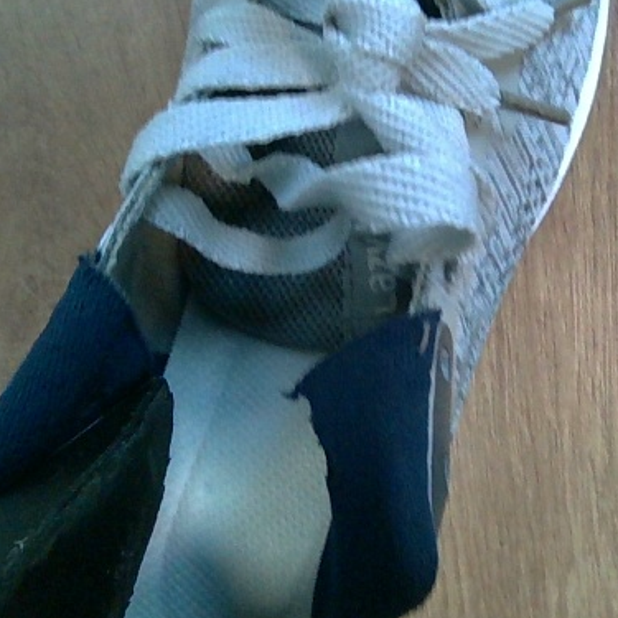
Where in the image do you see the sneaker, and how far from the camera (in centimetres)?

(407, 50), 9 cm

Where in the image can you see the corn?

This photo doesn't show any corn.

